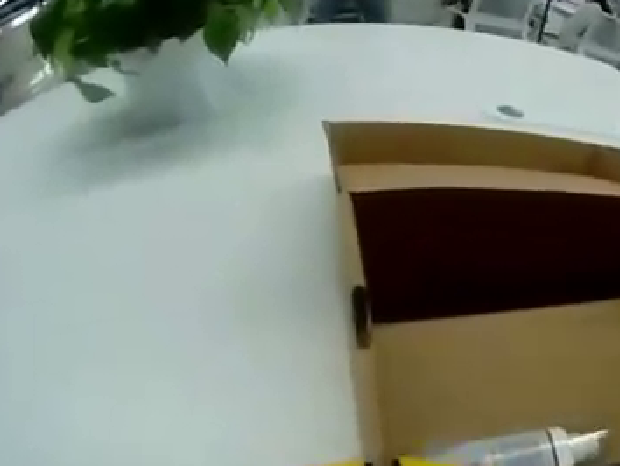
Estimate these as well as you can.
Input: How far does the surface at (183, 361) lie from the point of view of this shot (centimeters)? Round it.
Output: 23 cm or so.
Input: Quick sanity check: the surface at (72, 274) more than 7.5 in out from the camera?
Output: yes
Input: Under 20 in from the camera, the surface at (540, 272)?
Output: yes
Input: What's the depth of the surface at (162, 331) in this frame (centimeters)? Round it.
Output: Looks like 24 cm.
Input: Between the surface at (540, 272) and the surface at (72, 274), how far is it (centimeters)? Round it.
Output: About 40 cm apart.
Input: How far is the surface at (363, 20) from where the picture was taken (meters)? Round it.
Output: Approximately 2.51 m.
